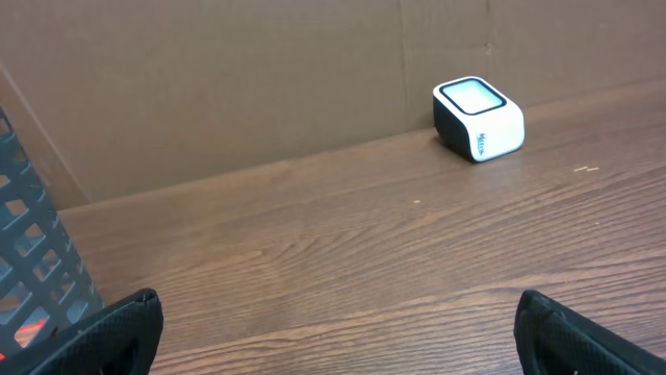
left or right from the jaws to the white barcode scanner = right
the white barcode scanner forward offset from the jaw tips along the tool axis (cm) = 37.9
